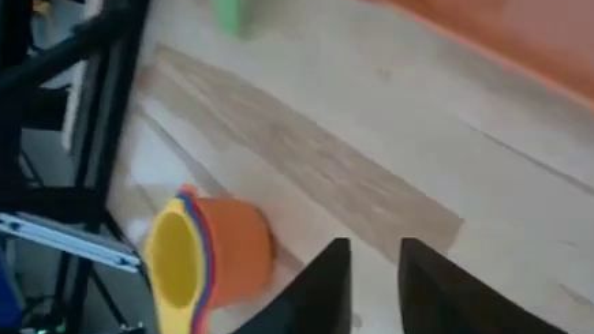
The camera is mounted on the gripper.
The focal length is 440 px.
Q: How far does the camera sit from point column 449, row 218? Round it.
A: 0.22m
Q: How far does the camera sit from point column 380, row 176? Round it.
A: 0.26m
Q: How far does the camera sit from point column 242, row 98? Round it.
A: 0.36m
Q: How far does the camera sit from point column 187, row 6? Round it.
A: 0.43m
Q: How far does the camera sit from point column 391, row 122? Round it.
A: 0.25m
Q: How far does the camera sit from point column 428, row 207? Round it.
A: 0.23m
